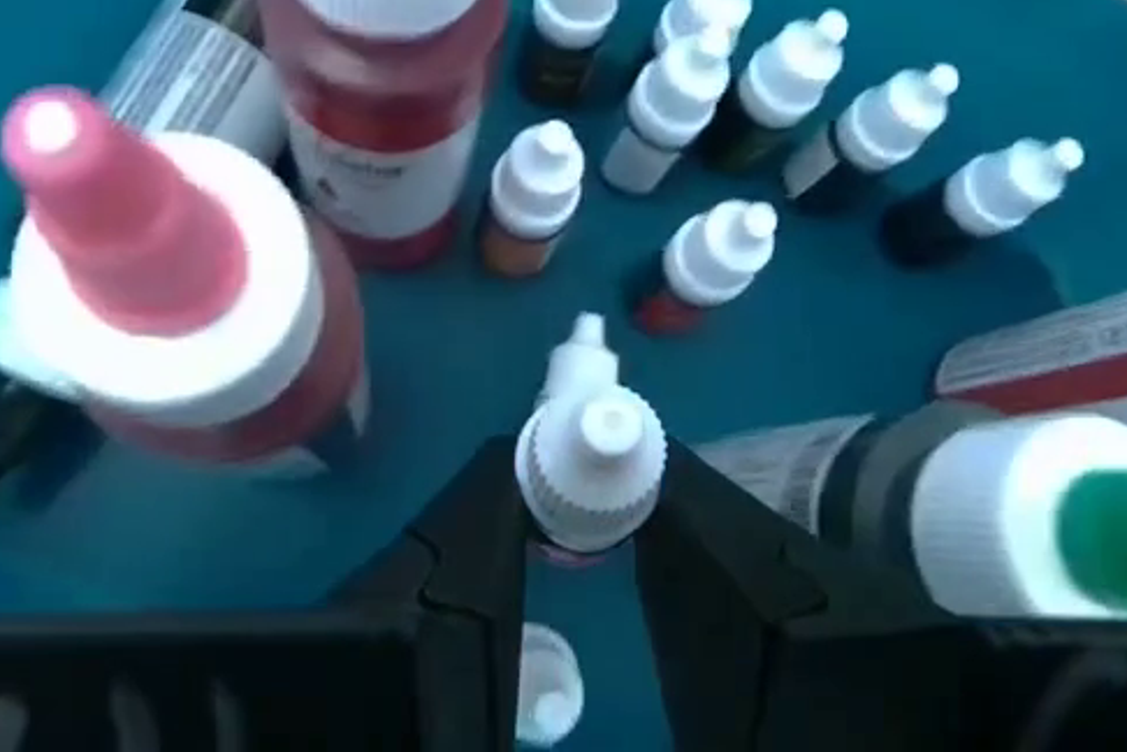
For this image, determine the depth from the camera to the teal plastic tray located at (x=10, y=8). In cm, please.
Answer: The teal plastic tray located at (x=10, y=8) sits 17.0 cm from the camera.
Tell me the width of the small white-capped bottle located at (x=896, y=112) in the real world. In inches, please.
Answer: A grasp on the small white-capped bottle located at (x=896, y=112) requires a jaw opening of about 0.7 in.
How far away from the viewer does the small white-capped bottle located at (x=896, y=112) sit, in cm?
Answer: From the lens, the small white-capped bottle located at (x=896, y=112) is about 16.0 cm away.
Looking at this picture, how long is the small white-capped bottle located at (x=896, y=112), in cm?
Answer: The overall length of the small white-capped bottle located at (x=896, y=112) works out to 4.7 cm.
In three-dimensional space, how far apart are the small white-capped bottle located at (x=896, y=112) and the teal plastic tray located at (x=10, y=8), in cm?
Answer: Measured point to point, the small white-capped bottle located at (x=896, y=112) and the teal plastic tray located at (x=10, y=8) are 19.9 cm apart.
